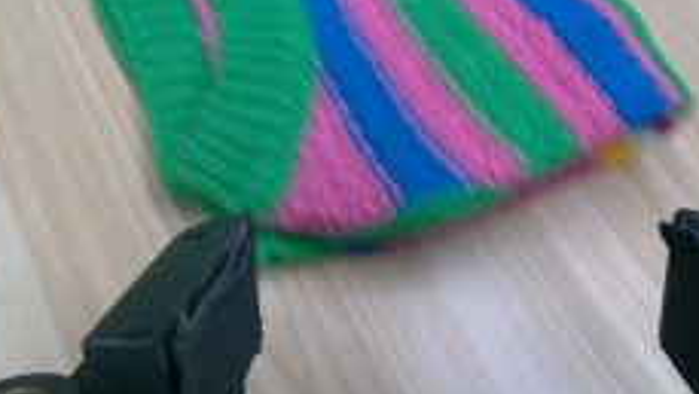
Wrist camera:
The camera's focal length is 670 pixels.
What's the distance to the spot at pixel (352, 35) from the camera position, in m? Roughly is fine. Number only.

0.18

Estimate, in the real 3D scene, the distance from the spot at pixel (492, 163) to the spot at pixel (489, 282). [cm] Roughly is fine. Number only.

3

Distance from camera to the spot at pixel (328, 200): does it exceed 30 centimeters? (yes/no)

No.

